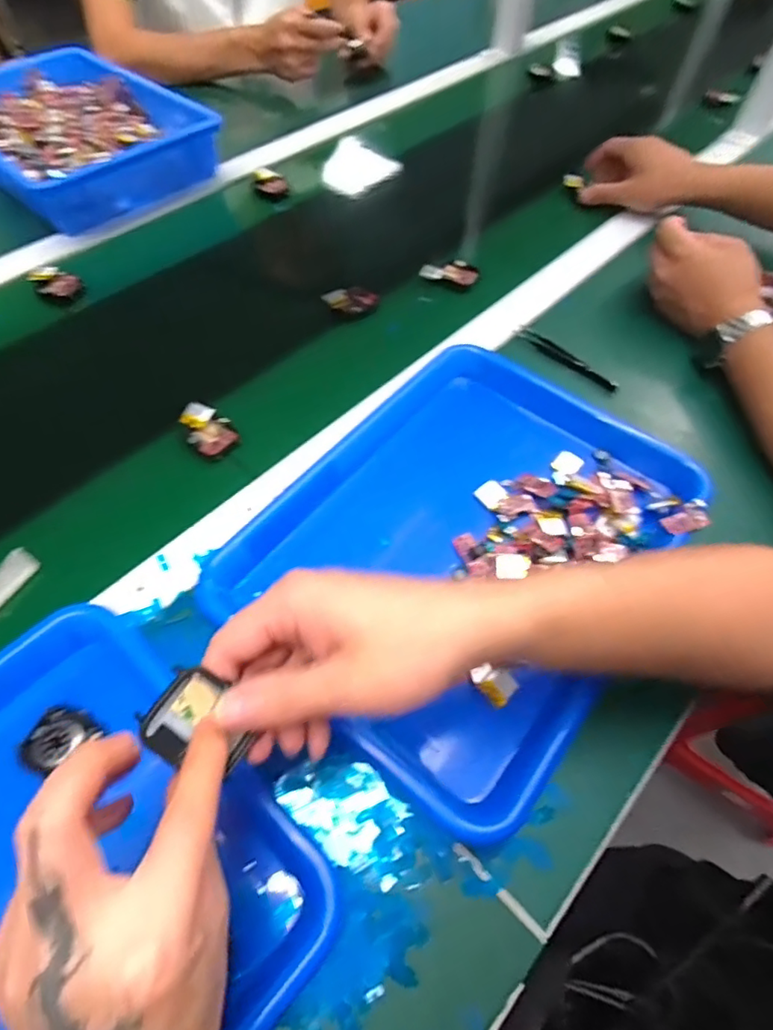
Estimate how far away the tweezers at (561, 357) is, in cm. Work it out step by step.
Opposite edges: (519, 331), (617, 390)
Actual size across the view ≈ 11.1 cm
Size in the image = √((617 − 519)² + (390 − 331)²) = 114 px
Focal length ≈ 540 px
Distance from the camera = focal length × actual size / size in the image = 540 × 11.1 / 114 = 52.6 cm
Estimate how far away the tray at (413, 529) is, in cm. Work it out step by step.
Opposite edges: (650, 434), (363, 753)
Actual size across the view ≈ 31.7 cm
Size in the image = √((650 − 363)² + (753 − 434)²) = 429 px
Distance from the camera = focal length × actual size / size in the image = 540 × 31.7 / 429 = 39.9 cm
